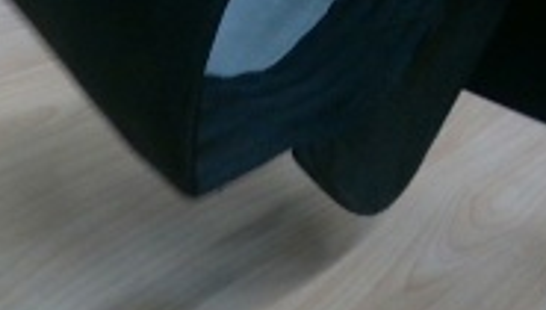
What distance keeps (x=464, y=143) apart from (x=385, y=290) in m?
0.178

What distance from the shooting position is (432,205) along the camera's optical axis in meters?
0.368

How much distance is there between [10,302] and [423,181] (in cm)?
24.5

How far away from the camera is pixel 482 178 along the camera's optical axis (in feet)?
1.333

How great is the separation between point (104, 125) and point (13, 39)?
132mm

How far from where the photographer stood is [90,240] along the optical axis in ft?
0.920

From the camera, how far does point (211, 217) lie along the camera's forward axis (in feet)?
1.034

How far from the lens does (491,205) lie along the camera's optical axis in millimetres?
381

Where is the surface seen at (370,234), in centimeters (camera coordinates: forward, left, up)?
(33.1, -4.7, -4.1)

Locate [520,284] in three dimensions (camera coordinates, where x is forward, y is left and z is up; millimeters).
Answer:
(323, -117, -63)

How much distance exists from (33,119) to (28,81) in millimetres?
52

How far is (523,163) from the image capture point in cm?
43.5

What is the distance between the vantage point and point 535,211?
0.387 m

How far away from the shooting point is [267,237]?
311 mm

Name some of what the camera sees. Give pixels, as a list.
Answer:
- cap (163, 42)
